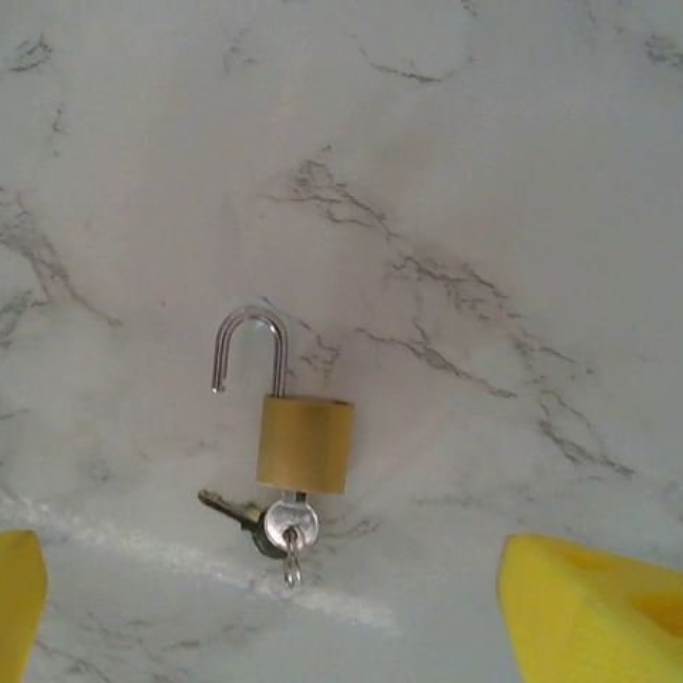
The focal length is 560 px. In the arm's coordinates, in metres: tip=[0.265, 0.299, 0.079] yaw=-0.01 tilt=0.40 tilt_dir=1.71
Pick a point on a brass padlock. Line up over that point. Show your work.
Brass padlock: pixel (306, 443)
Going straight down, the gripper lands at: (285, 474)
Gap right in the picture ~ 0.006 m
Gap up in the picture ~ 0.009 m
Picture right, in the arm's axes = (cos(yaw), sin(yaw)) = (cos(-0.01), sin(-0.01)) = (1.000, -0.010)
Picture up, in the arm's axes = (-sin(yaw), cos(yaw)) = (0.010, 1.000)
Move = gap right * picture right + gap up * picture up = 0.006 * (1.000, -0.010) + 0.009 * (0.010, 1.000) = (0.006, 0.009) m
New position = tip + move = (0.265, 0.299) + (0.006, 0.009) = (0.271, 0.308) m
Distance to move = sqrt(0.006**2 + 0.009**2) = 0.011 m
Lined up already (within 0.02 m)? 0.011 < 0.02, so yes
